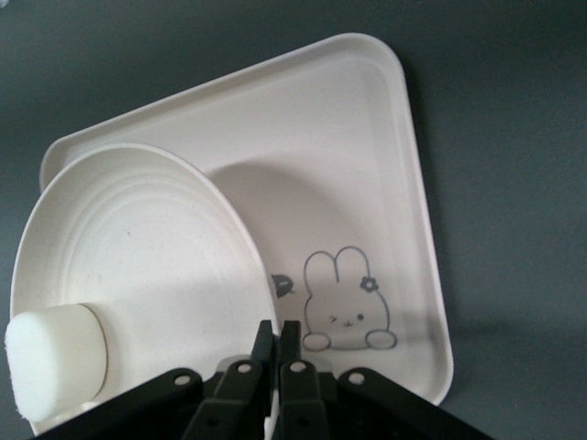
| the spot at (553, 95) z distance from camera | 18.2 cm |
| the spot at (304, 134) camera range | 22.8 cm |
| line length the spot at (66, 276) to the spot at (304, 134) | 16.3 cm |
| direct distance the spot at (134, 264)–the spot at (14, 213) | 24.3 cm |
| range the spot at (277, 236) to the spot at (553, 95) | 17.3 cm |
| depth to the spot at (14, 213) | 34.2 cm |
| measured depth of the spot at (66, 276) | 19.6 cm |
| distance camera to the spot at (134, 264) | 19.0 cm |
